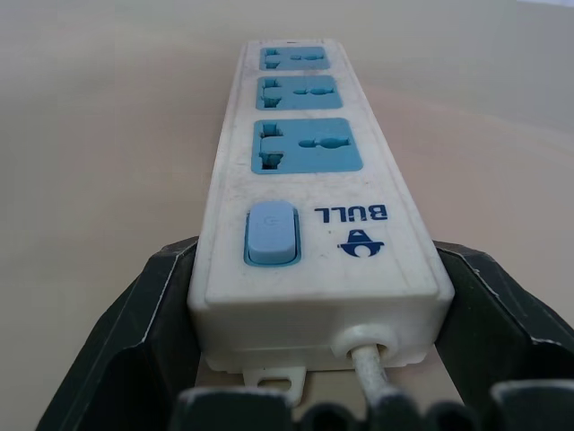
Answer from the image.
**Question:** please estimate depth for the blue switch seen at column 270, row 232
(Unit: centimetres)
**Answer:** 7.7 centimetres

**Question:** Looking at the picture, what's the actual width of the blue switch seen at column 270, row 232? (Unit: centimetres)
**Answer:** 1.1 centimetres

